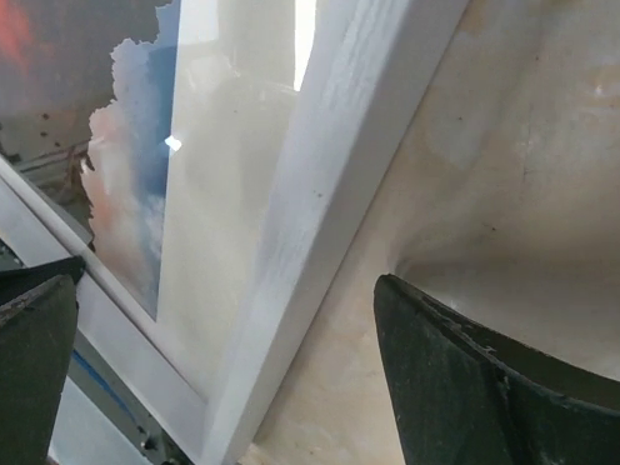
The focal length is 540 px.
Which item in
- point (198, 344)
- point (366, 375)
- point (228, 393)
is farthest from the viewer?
point (198, 344)

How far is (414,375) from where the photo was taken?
4.80 inches

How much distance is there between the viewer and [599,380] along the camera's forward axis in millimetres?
87

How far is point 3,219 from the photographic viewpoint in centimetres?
32.6

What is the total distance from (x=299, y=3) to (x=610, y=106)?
0.071 m

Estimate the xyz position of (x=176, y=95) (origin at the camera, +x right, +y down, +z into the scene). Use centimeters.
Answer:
(-4.6, -4.7, 18.0)

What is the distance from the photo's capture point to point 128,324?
28.9 centimetres

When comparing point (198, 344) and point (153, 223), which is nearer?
point (153, 223)

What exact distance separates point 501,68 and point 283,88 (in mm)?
59

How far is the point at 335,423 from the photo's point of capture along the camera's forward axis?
8.67 inches

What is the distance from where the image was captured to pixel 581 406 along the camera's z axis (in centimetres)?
7.0

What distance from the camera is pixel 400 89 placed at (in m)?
0.114

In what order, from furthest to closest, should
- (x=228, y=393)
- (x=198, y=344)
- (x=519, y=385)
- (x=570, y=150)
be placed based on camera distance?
1. (x=198, y=344)
2. (x=228, y=393)
3. (x=570, y=150)
4. (x=519, y=385)

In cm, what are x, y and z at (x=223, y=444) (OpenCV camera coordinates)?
(-4.0, 9.7, 24.6)

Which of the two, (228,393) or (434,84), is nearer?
(434,84)

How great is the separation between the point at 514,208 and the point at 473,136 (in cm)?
1.8

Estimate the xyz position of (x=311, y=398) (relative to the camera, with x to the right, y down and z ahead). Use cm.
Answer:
(0.0, 6.7, 22.4)

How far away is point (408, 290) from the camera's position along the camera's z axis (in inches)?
5.27

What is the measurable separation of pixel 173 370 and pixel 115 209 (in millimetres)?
91

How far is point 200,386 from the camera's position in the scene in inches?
10.88

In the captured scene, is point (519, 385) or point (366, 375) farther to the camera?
point (366, 375)

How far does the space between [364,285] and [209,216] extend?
0.224 feet

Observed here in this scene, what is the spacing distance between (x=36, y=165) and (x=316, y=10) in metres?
0.233
